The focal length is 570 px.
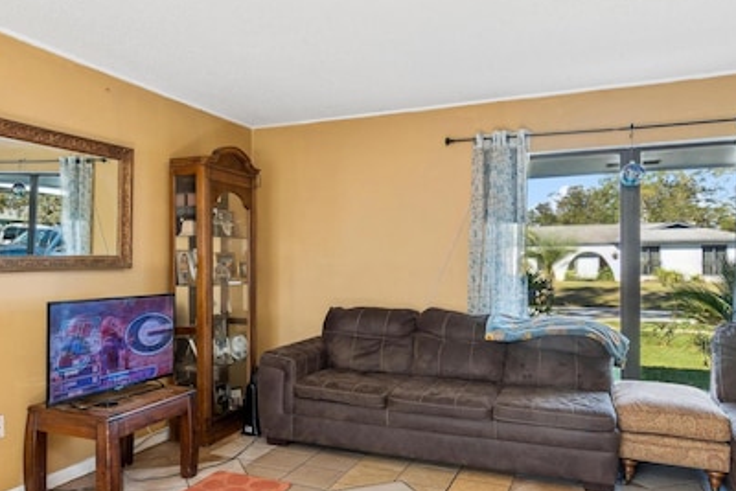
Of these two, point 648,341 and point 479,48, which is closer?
point 479,48

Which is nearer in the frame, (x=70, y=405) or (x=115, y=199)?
(x=70, y=405)

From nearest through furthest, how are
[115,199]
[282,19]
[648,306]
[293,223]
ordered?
[282,19] → [115,199] → [648,306] → [293,223]

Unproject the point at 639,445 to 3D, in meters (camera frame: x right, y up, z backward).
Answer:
(1.48, -1.10, -3.29)

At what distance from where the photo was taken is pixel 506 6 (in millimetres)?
2742

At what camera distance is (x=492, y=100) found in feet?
14.2

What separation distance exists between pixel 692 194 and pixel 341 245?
2516 millimetres

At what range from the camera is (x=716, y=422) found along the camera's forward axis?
3.17 meters

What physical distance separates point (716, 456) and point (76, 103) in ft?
13.2

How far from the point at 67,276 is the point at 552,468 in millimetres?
2951

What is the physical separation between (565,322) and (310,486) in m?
1.92

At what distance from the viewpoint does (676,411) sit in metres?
3.22

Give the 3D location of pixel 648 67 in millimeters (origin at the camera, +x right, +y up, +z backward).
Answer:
(1709, 1098, -3692)

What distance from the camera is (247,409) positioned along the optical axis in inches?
164

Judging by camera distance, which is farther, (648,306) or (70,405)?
(648,306)

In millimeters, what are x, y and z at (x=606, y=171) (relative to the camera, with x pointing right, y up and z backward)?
(1668, 521, -4220)

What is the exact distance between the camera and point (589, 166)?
4.25m

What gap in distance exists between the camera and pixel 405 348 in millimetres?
4160

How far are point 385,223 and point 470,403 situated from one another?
1676 mm

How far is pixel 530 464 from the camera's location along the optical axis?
332cm

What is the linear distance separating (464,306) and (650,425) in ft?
4.84

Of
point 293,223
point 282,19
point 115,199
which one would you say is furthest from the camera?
point 293,223

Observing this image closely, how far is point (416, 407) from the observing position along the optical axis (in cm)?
353
